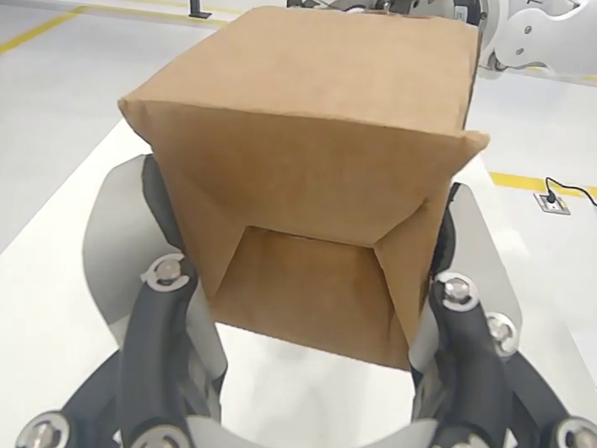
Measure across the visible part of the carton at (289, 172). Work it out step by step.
Real size ≈ 10.3 cm
Edges: (247, 330), (333, 10)
Size in the image = √((333 − 247)² + (330 − 10)²) = 331 px
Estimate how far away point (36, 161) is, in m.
1.47
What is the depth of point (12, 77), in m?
1.95
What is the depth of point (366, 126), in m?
0.08
